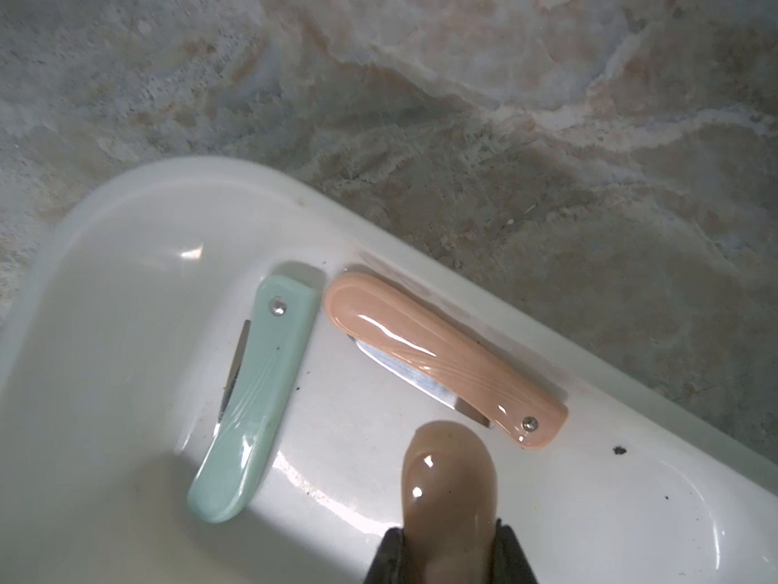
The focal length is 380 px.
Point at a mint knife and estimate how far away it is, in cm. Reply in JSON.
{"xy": [244, 395], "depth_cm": 14.3}
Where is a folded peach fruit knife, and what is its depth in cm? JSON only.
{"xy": [448, 482], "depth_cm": 8.7}
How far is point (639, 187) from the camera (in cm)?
14.1
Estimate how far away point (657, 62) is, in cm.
13.6
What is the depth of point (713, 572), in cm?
15.3
